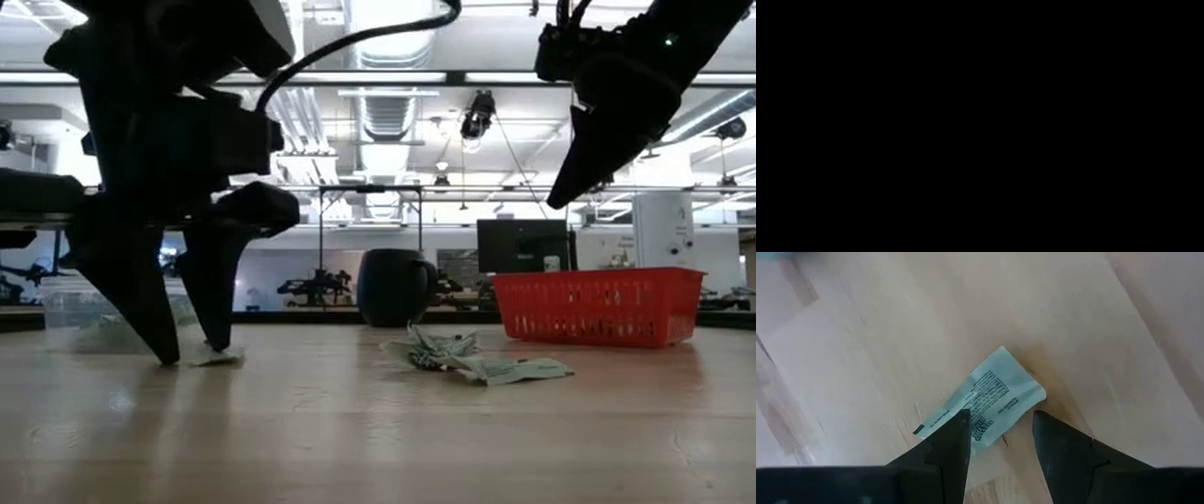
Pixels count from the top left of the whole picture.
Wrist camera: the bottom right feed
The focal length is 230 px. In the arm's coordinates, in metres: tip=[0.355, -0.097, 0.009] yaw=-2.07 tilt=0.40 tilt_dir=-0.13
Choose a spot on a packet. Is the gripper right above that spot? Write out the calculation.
Packet: at (984, 400)
Spot straight below the gripper: (1002, 419)
Gap right in the picture ≈ -0.010 m
Gap up in the picture ≈ 0.009 m
Picture right, in the arm's axes = (cos(yaw), sin(yaw)) = (cos(-2.07), sin(-2.07)) = (-0.479, -0.878)
Picture up, in the arm's axes = (-sin(yaw), cos(yaw)) = (0.878, -0.479)
Move = gap right * picture right + gap up * picture up = -0.010 * (-0.479, -0.878) + 0.009 * (0.878, -0.479) = (0.013, 0.004) m
New position = tip + move = (0.355, -0.097) + (0.013, 0.004) = (0.368, -0.093) m
Distance to move = sqrt(0.013^2 + 0.004^2) = 0.014 m
Lined up (within 0.02 m)? 0.014 < 0.02, so yes
